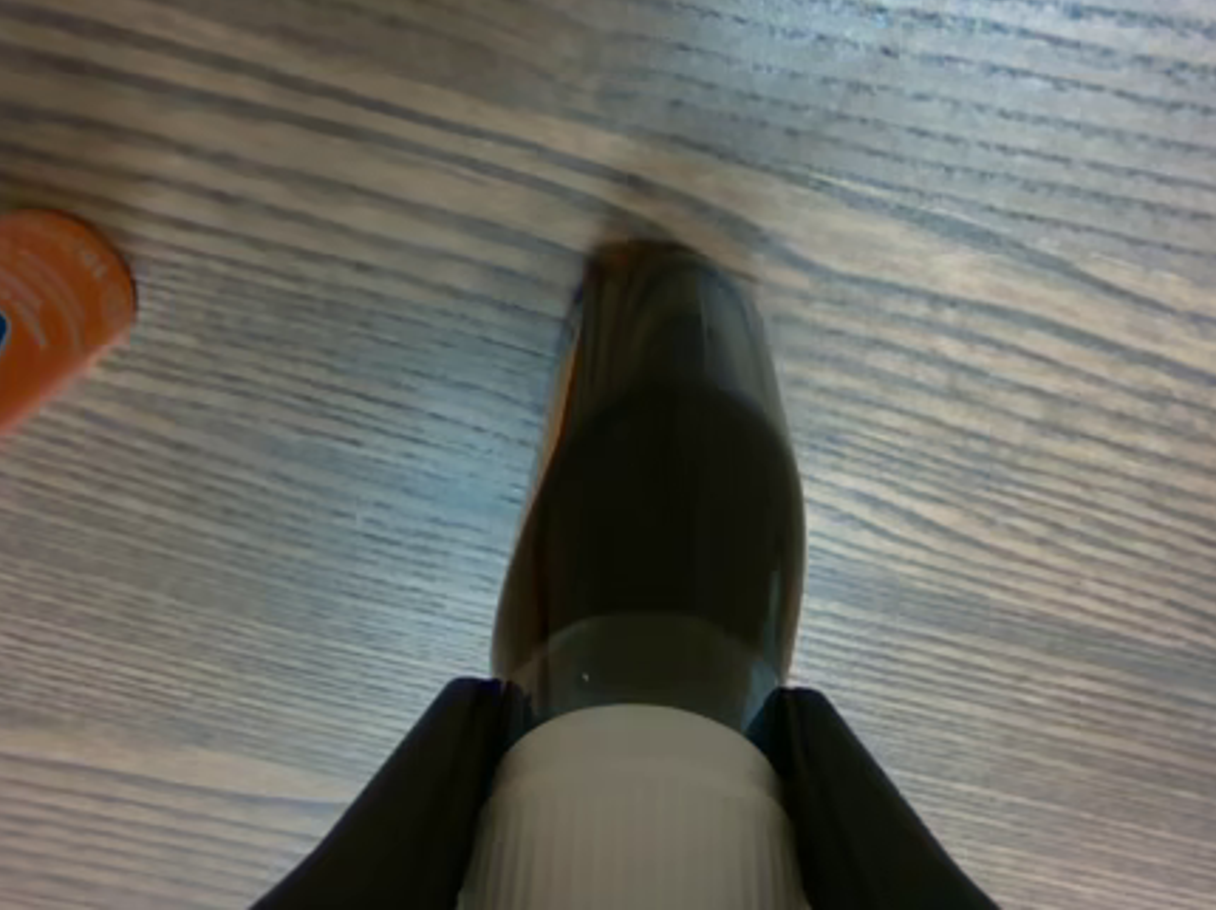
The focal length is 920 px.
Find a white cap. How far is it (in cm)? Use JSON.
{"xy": [632, 823], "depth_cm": 6.6}
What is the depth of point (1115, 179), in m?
0.14
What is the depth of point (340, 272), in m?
0.16
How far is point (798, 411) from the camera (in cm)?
16.6
